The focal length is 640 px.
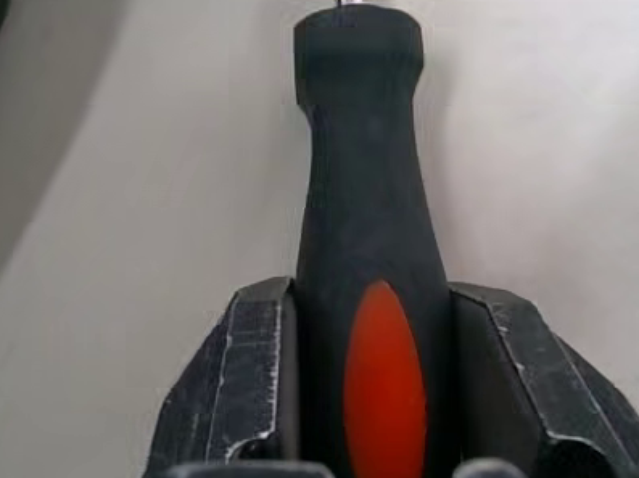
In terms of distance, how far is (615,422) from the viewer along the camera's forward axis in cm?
6.5

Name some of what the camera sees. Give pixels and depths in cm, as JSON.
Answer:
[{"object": "screwdriver", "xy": [364, 301], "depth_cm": 8.7}]

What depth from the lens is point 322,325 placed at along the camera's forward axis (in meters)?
0.09

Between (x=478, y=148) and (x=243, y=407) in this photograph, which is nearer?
(x=243, y=407)

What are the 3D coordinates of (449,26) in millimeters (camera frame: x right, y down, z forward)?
(23, -37, 114)

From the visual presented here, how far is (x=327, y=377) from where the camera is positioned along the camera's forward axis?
0.09 metres

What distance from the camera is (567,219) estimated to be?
0.10 m

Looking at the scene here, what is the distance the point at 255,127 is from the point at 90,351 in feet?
0.15

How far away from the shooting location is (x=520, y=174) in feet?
0.35

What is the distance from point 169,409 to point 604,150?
0.08 metres

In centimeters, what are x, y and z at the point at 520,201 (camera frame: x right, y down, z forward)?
(3.3, -0.6, 10.4)

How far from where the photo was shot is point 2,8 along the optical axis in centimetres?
11.6

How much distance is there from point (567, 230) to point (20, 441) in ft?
0.30

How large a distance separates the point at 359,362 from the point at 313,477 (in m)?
0.03

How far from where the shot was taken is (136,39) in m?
0.11

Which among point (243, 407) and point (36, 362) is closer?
point (243, 407)

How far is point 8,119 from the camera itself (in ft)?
0.36

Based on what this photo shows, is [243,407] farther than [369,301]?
No
